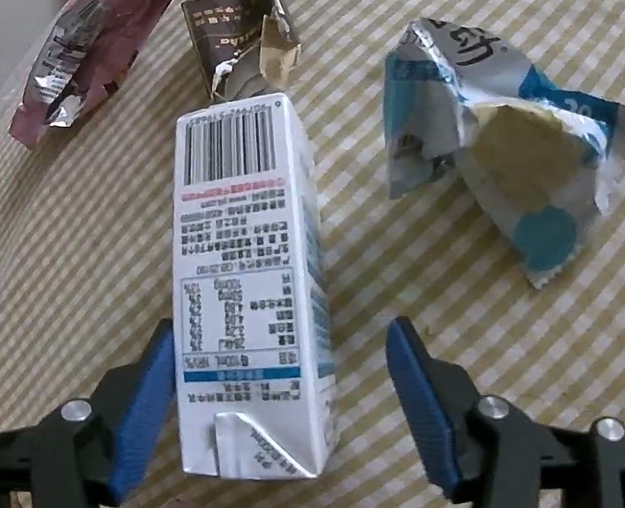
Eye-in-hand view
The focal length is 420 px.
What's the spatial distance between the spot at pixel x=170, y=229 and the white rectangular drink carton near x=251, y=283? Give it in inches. 3.8
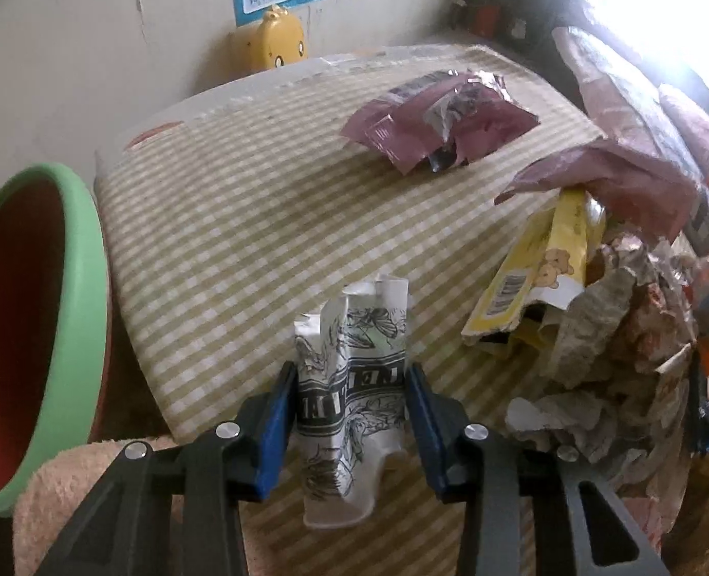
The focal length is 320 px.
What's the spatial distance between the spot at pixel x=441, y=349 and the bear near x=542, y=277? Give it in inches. 2.4
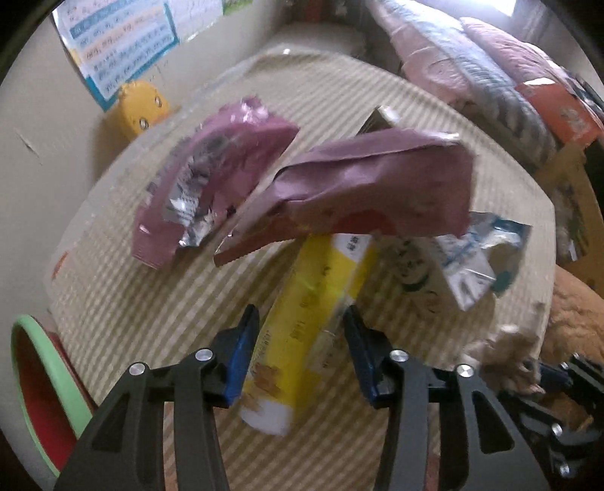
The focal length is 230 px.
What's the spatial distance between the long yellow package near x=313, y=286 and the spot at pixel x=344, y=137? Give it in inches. 6.4
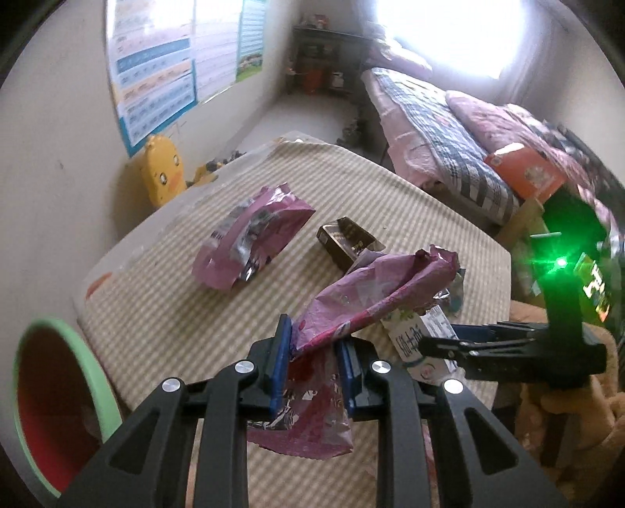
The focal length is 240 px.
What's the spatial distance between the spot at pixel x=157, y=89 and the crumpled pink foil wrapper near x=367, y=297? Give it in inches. 30.3
